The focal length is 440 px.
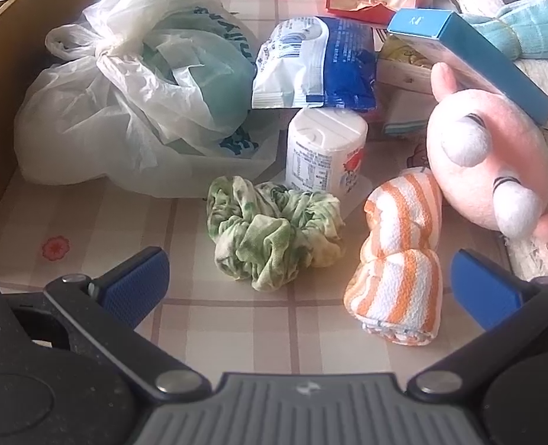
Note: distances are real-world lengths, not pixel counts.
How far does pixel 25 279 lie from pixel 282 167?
8.13 inches

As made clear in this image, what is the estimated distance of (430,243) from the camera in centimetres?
26.2

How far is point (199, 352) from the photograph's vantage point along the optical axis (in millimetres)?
248

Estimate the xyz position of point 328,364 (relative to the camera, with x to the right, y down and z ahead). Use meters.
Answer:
(0.029, 0.082, 0.245)

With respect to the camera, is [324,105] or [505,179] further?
[324,105]

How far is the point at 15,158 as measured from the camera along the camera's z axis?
0.331 metres

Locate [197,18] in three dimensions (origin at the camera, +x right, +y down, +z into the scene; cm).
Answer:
(-6.5, -16.3, 33.1)

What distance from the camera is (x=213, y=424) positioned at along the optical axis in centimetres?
5.4

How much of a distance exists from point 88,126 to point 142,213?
73 millimetres

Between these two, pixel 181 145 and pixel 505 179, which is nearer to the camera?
pixel 505 179

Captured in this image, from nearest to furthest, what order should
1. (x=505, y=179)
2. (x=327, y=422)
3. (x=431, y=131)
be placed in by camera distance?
1. (x=327, y=422)
2. (x=505, y=179)
3. (x=431, y=131)

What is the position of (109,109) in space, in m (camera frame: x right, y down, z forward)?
(-0.113, -0.073, 0.280)

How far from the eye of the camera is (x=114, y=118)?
27.7 cm

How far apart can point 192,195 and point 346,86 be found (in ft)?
0.434

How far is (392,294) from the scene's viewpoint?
0.233 meters

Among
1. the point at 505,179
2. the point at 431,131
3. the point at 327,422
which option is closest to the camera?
the point at 327,422

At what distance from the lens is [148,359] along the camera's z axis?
0.068 m

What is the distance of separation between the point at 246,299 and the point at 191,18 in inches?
8.79

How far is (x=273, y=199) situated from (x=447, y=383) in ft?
0.782

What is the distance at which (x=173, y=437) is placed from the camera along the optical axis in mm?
51

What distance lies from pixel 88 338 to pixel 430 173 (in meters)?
0.278

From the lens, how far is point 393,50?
329 millimetres
